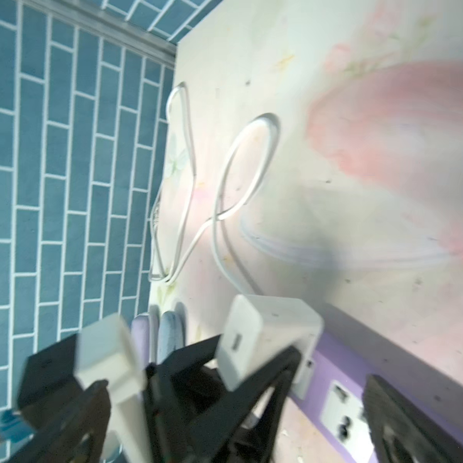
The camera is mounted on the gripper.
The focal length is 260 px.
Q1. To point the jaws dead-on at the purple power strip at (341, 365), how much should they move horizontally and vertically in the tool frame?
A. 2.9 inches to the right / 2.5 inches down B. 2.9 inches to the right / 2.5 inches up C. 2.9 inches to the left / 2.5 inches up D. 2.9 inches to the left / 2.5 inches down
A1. A

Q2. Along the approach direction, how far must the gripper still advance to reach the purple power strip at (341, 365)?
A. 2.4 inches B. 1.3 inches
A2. A

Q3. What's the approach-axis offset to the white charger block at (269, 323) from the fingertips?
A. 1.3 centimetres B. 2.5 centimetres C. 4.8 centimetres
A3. C

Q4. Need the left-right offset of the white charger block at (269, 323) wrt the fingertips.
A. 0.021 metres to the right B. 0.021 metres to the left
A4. A

